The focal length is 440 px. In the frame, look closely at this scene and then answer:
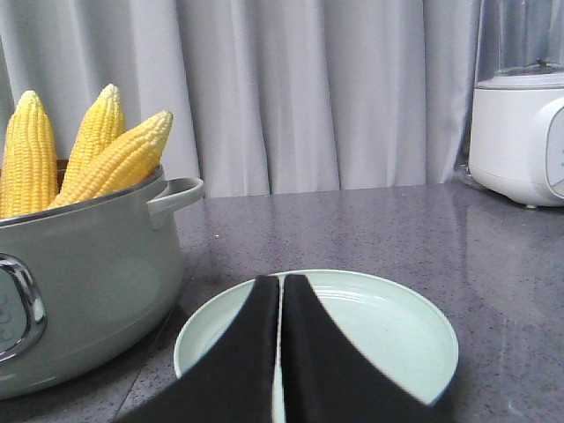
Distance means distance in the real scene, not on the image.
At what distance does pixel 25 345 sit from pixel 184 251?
0.29 m

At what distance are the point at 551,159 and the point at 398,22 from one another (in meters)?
0.32

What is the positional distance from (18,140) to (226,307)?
265mm

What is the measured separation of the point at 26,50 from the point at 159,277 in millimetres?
608

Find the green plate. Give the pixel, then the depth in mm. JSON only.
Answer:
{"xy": [388, 330], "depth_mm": 342}

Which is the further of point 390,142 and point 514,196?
point 390,142

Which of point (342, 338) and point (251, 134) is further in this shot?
point (251, 134)

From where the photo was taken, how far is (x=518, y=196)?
0.62 meters

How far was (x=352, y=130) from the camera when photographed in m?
0.78

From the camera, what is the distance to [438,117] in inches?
30.11

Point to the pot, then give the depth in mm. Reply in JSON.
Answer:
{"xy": [84, 274], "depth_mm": 295}

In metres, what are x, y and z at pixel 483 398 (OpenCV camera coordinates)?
(0.128, 0.129, 0.283)

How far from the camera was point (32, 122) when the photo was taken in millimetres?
443

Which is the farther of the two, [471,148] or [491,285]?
[471,148]

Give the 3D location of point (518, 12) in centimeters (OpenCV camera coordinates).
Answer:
(34.8, -27.4, 65.0)

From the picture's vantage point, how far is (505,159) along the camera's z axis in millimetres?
616

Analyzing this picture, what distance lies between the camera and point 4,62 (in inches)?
30.72

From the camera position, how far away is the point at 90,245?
0.976 feet

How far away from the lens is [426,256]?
0.49 meters
